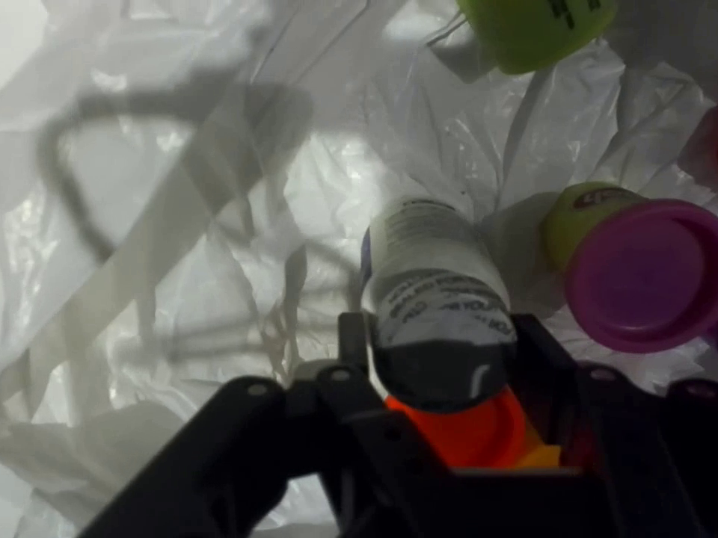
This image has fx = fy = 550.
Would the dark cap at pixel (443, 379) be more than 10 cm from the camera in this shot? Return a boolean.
True
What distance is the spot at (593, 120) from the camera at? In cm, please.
20.6 cm
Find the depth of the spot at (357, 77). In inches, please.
7.7 in
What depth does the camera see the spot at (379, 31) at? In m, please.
0.190 m
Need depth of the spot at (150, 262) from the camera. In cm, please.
18.4 cm
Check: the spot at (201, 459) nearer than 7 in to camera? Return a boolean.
True
